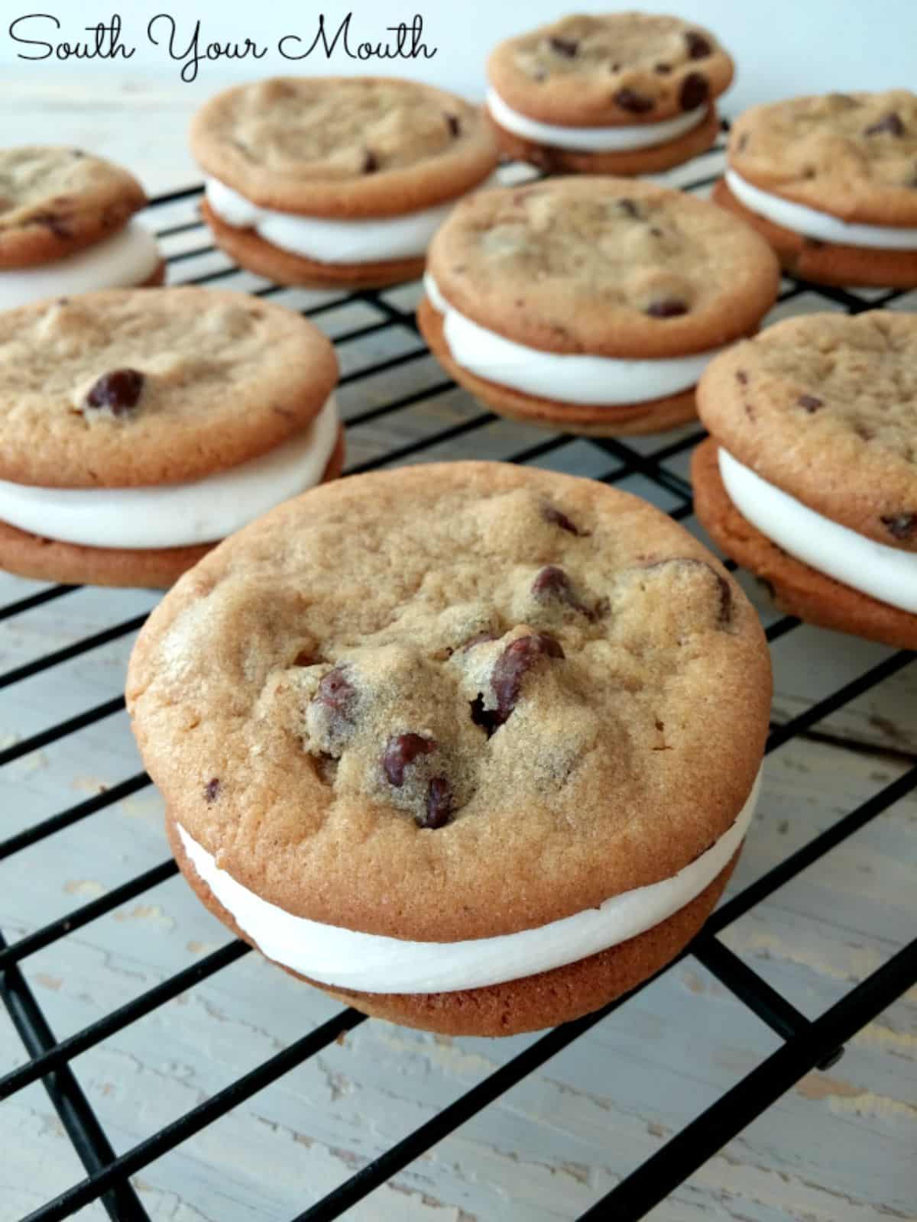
What is the depth value of the white cream filling at pixel (472, 955)?
Answer: Around 20 centimetres
What's the range from the camera to the chocolate chip cookie sandwich at pixel (455, 741)?
Answer: Around 21 centimetres
hey which is further back, point (644, 950) or point (115, 488)
Answer: Point (115, 488)
How far does the chocolate chip at pixel (717, 577) sit from the chocolate chip cookie sandwich at pixel (455, 741)?
Answer: Around 4 centimetres
